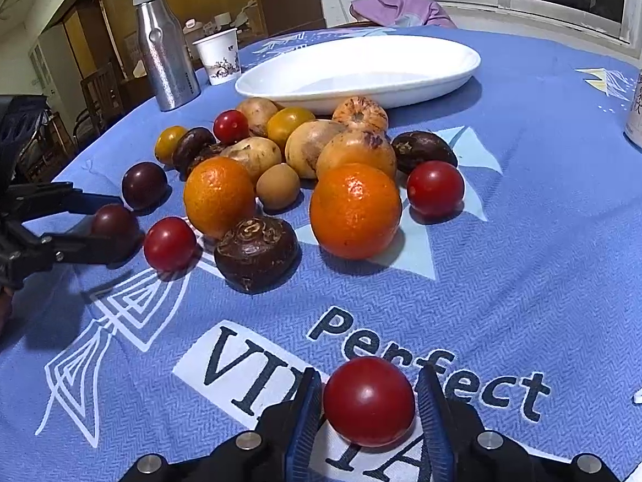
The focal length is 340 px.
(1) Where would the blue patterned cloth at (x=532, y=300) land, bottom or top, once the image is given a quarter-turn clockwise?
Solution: bottom
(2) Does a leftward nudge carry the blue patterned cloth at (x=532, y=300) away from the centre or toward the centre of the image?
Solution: toward the centre
